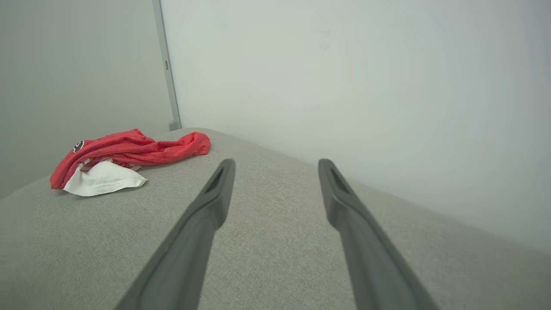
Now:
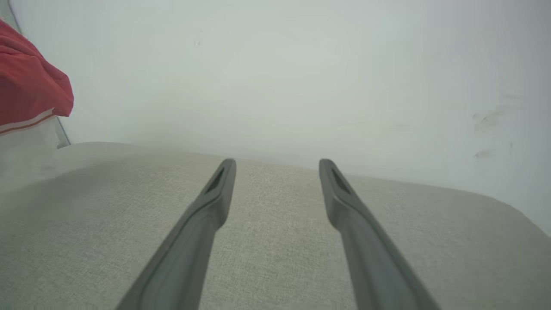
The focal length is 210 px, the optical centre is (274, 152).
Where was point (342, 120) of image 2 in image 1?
[483, 160]
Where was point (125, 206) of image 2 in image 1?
[242, 206]
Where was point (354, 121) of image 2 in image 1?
[500, 164]
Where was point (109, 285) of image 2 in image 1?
[232, 296]
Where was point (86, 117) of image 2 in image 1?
[199, 104]
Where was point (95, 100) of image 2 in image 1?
[211, 90]
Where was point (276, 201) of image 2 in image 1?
[405, 249]
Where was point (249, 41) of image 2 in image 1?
[385, 52]
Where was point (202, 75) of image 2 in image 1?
[319, 82]
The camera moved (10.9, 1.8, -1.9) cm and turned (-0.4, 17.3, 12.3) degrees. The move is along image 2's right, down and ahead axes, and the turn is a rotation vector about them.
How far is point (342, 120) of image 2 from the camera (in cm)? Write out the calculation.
Same point in image 1: (483, 160)
Lens distortion: too large to triangulate
Estimated depth ≈ 54.6 cm
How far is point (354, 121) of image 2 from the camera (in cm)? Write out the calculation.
Same point in image 1: (500, 164)
Lens distortion: too large to triangulate
Estimated depth ≈ 54.0 cm
